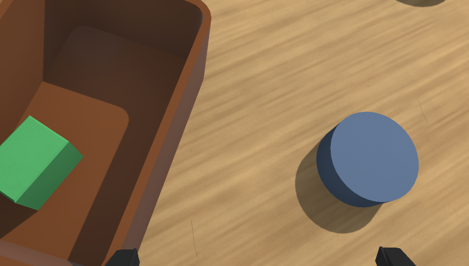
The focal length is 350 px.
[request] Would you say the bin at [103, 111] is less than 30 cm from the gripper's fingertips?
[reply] yes
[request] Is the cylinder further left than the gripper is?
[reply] no
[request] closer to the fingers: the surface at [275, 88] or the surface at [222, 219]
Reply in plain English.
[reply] Go with the surface at [222, 219].
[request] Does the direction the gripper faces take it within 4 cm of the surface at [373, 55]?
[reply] no
